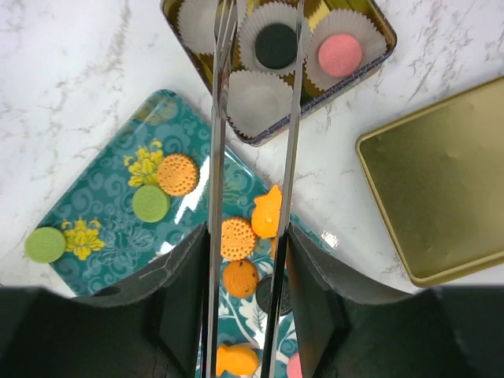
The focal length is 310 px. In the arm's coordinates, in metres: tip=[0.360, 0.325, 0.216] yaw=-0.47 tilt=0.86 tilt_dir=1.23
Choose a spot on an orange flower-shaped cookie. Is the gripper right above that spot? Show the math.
Orange flower-shaped cookie: at (268, 204)
Going straight down, the gripper lands at: (274, 207)
Gap right in the picture ≈ -0.006 m
Gap up in the picture ≈ 0.003 m
Picture right, in the arm's axes = (cos(yaw), sin(yaw)) = (cos(-0.47), sin(-0.47)) = (0.892, -0.453)
Picture up, in the arm's axes = (-sin(yaw), cos(yaw)) = (0.453, 0.892)
Move = gap right · picture right + gap up · picture up = -0.006 · (0.892, -0.453) + 0.003 · (0.453, 0.892) = (-0.004, 0.005) m
New position = tip + move = (0.360, 0.325) + (-0.004, 0.005) = (0.356, 0.330) m
Length of the move = √((-0.004)² + 0.005²) = 0.006 m
Lined up (within 0.02 m)? 0.006 < 0.02, so yes
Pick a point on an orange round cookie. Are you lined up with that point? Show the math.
Orange round cookie: at (177, 169)
Going straight down, the gripper lands at: (274, 207)
Gap right in the picture ≈ -0.110 m
Gap up in the picture ≈ 0.042 m
Picture right, in the arm's axes = (cos(yaw), sin(yaw)) = (cos(-0.47), sin(-0.47)) = (0.892, -0.453)
Picture up, in the arm's axes = (-sin(yaw), cos(yaw)) = (0.453, 0.892)
Move = gap right · picture right + gap up · picture up = -0.110 · (0.892, -0.453) + 0.042 · (0.453, 0.892) = (-0.079, 0.087) m
New position = tip + move = (0.360, 0.325) + (-0.079, 0.087) = (0.281, 0.412) m
Length of the move = √((-0.079)² + 0.087²) = 0.118 m
Lined up (within 0.02 m)? 0.118 ≥ 0.02, so no
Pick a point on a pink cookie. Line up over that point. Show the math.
Pink cookie: at (340, 53)
Going straight down, the gripper lands at: (274, 207)
Gap right in the picture ≈ 0.069 m
Gap up in the picture ≈ 0.157 m
Picture right, in the arm's axes = (cos(yaw), sin(yaw)) = (cos(-0.47), sin(-0.47)) = (0.892, -0.453)
Picture up, in the arm's axes = (-sin(yaw), cos(yaw)) = (0.453, 0.892)
Move = gap right · picture right + gap up · picture up = 0.069 · (0.892, -0.453) + 0.157 · (0.453, 0.892) = (0.133, 0.109) m
New position = tip + move = (0.360, 0.325) + (0.133, 0.109) = (0.493, 0.434) m
Length of the move = √(0.133² + 0.109²) = 0.172 m
Lined up to begin with (within 0.02 m)? 0.172 ≥ 0.02, so no
